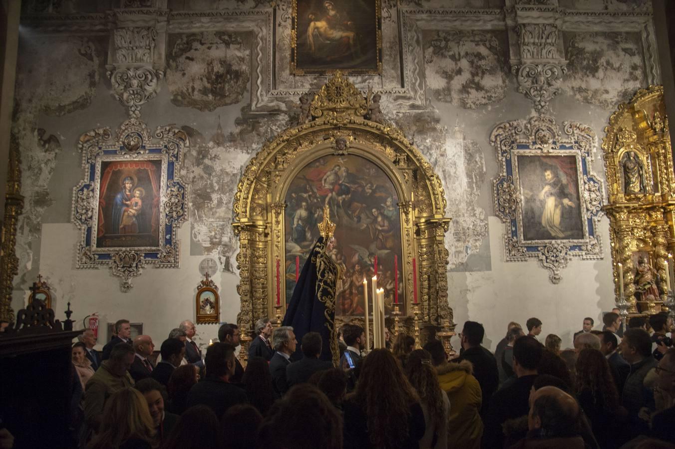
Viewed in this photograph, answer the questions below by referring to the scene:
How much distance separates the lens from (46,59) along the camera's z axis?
13.8 meters

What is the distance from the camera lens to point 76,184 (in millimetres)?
13156

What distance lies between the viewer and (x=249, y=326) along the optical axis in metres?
12.3

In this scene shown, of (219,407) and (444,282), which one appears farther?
(444,282)

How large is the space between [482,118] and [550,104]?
5.41 feet

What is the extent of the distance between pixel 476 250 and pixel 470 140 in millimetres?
2509

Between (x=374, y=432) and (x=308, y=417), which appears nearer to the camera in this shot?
(x=308, y=417)

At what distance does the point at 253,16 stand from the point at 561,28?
23.9 ft

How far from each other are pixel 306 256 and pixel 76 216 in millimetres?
5122

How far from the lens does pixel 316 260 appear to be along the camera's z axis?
6.41 m

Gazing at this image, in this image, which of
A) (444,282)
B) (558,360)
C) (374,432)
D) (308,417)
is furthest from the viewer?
(444,282)

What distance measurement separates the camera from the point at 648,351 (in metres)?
5.00

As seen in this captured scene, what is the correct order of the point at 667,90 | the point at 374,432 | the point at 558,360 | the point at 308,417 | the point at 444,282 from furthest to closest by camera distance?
the point at 444,282 > the point at 667,90 > the point at 558,360 > the point at 374,432 > the point at 308,417

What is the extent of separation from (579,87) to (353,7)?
564 centimetres

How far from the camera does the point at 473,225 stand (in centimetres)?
1312

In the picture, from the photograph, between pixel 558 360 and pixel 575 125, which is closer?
pixel 558 360

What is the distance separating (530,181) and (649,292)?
3438mm

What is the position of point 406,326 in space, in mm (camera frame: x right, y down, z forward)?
(1466, 2165, 12562)

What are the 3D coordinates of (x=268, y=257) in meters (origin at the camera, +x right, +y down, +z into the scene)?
(-1.49, 0.72, 12.82)

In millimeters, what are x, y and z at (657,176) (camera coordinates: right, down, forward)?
(7240, -1079, 13414)

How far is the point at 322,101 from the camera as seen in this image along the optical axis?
1312 cm

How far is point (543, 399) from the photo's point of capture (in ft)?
10.5

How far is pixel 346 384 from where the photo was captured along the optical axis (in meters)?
4.16
